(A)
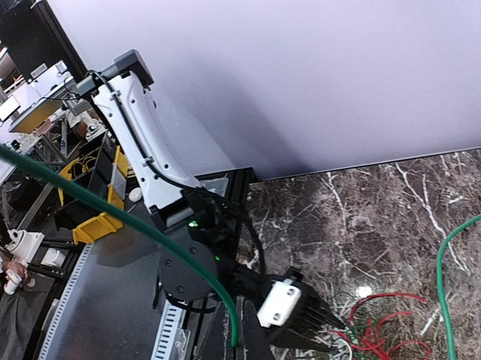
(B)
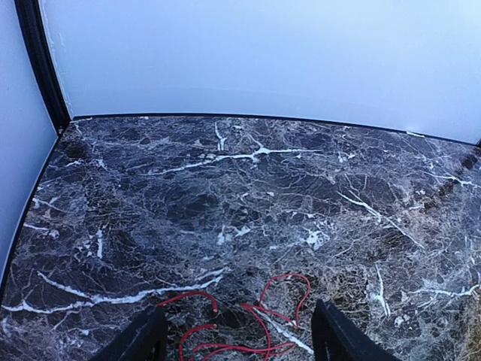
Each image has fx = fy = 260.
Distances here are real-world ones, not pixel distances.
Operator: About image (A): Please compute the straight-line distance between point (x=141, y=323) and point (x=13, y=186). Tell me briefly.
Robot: Around 349.0 cm.
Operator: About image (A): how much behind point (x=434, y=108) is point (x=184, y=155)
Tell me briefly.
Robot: About 24.5 cm.
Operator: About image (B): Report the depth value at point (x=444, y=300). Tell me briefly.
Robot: I'd say 25.7 cm.
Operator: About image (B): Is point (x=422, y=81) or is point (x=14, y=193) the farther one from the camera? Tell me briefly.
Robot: Point (x=422, y=81) lies farther out.
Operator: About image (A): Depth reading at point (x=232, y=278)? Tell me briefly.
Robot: About 27.7 cm from the camera.
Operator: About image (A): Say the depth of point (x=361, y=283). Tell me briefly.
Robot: Approximately 35.8 cm.
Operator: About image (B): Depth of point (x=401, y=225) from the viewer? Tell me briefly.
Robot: Roughly 33.7 cm.
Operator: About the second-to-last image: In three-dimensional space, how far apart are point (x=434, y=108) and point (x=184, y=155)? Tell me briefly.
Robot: I get 63.0 cm.
